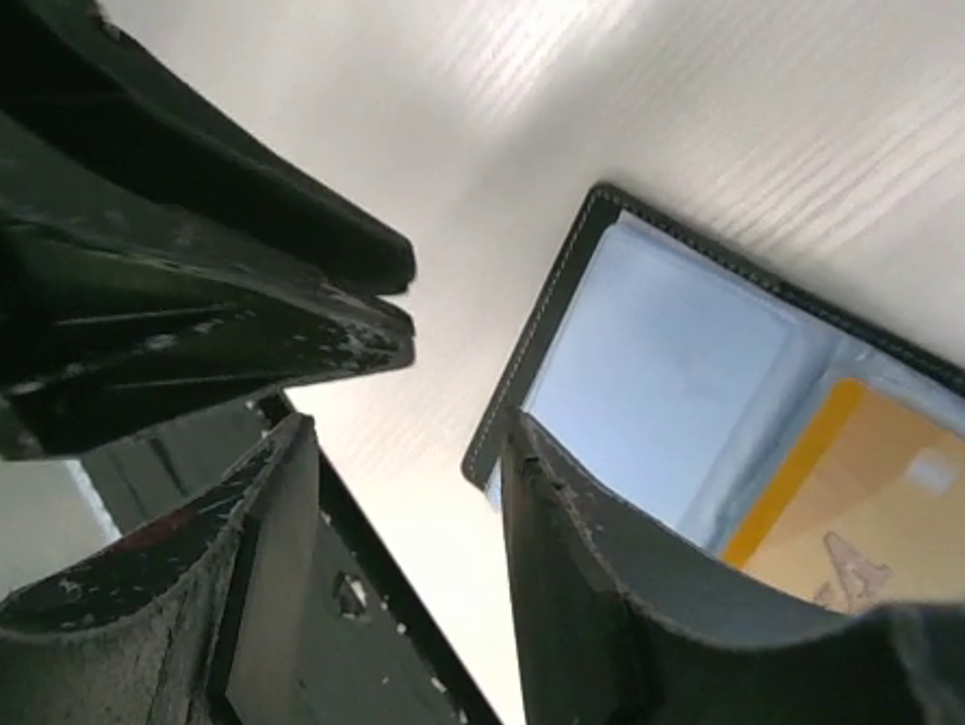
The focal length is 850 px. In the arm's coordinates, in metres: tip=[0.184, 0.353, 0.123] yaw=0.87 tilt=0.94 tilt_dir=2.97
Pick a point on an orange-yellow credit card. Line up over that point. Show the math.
Orange-yellow credit card: pixel (881, 509)
Spot straight below the gripper: (622, 359)
Offset right in the image: about 0.066 m
Offset up in the image: about -0.030 m
Image right, in the arm's axes = (cos(yaw), sin(yaw)) = (cos(0.87), sin(0.87)) = (0.645, 0.764)
Image up, in the arm's axes = (-sin(yaw), cos(yaw)) = (-0.764, 0.645)
Move = offset right * image right + offset up * image up = 0.066 * (0.645, 0.764) + (-0.030) * (-0.764, 0.645) = (0.065, 0.031) m
Goal = tip + move = (0.184, 0.353) + (0.065, 0.031) = (0.249, 0.384) m
Distance to move = sqrt(0.065^2 + 0.031^2) = 0.072 m
Lined up already (within 0.02 m)? 0.072 >= 0.02, so no
